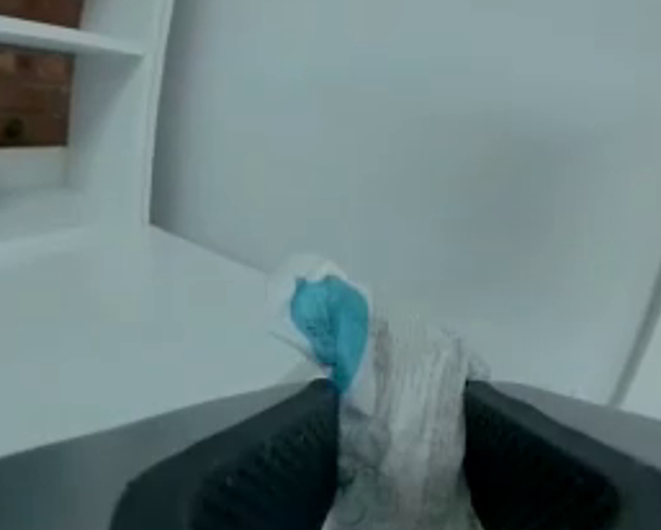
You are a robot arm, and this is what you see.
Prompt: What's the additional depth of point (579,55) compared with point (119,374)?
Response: 9.5 cm

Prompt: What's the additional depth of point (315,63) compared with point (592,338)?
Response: 7.3 cm

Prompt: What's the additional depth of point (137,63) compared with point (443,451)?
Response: 37.3 cm

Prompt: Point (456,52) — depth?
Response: 45.6 cm

